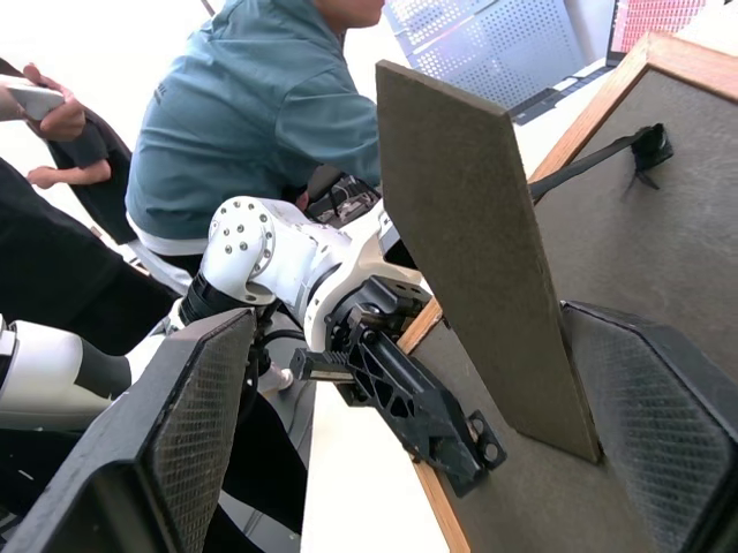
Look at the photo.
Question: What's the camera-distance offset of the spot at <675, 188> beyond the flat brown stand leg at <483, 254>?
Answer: The extra depth of the spot at <675, 188> over the flat brown stand leg at <483, 254> is 48 mm.

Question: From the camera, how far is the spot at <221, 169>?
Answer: The distance from the camera to the spot at <221, 169> is 796 mm.

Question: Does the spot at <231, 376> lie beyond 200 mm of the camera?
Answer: No

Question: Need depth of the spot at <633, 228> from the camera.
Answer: The camera sees the spot at <633, 228> at a depth of 168 mm.

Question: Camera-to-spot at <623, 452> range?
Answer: The camera is separated from the spot at <623, 452> by 82 mm.

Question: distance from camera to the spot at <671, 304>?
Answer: The depth of the spot at <671, 304> is 149 mm.

